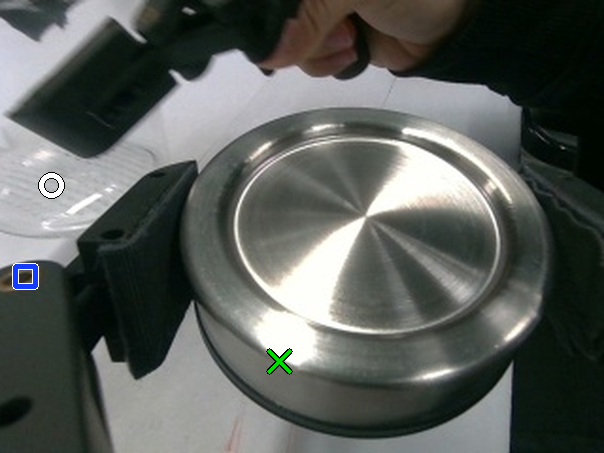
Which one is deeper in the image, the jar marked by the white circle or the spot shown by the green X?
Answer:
jar marked by the white circle
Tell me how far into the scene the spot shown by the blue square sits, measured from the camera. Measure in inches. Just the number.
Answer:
2.8
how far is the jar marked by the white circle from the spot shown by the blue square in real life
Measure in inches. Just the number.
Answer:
7.7
